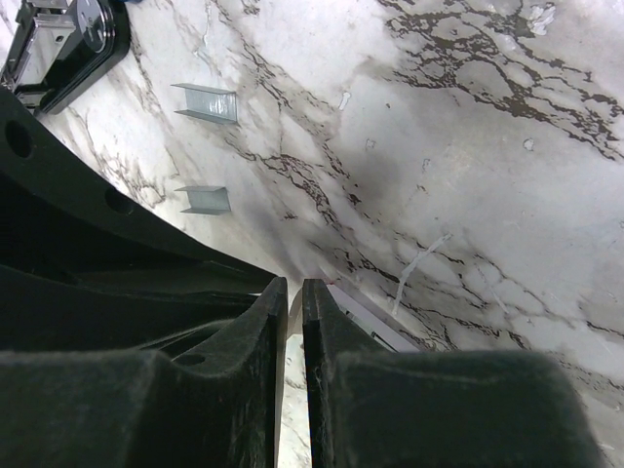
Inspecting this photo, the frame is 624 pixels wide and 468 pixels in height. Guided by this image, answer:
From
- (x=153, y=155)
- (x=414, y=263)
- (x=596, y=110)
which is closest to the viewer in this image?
(x=596, y=110)

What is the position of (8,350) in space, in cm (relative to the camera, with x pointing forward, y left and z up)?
(7.2, 5.8, -2.2)

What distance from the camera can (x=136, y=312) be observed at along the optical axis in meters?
0.11

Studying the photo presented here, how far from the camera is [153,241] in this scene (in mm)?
117

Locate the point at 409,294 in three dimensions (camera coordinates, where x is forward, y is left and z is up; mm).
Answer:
(142, -35, -22)

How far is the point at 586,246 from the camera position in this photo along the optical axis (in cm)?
9.9

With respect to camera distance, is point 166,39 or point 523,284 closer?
point 523,284

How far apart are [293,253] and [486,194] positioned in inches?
3.51

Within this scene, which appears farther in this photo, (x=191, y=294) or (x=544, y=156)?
(x=191, y=294)

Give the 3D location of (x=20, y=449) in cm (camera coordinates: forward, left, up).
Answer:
(2.9, 2.3, -1.6)

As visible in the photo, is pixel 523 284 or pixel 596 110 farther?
pixel 523 284

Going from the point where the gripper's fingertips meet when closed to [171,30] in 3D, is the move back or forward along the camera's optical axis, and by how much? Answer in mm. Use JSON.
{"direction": "forward", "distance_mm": 25}

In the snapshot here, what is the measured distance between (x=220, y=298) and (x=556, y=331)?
108 mm

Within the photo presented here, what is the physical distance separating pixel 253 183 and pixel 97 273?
3.11 inches

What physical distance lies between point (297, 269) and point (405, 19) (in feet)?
0.36

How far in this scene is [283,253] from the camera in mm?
179

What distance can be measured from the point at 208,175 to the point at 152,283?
81 mm

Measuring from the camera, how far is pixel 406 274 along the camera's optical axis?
13.9 cm

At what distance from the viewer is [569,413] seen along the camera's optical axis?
3.1cm

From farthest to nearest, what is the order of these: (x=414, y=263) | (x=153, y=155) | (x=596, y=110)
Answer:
1. (x=153, y=155)
2. (x=414, y=263)
3. (x=596, y=110)

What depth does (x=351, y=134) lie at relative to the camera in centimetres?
13.3

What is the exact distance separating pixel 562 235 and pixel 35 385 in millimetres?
115

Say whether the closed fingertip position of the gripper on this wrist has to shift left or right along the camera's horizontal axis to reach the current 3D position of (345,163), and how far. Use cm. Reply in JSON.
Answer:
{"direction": "right", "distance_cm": 1.8}

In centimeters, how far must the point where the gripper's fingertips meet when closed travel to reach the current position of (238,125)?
7.4

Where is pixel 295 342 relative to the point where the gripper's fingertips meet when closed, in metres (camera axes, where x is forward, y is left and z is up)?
(0.050, 0.002, -0.037)

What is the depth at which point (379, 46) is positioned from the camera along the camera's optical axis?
11.5cm

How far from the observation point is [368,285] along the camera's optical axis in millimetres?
153
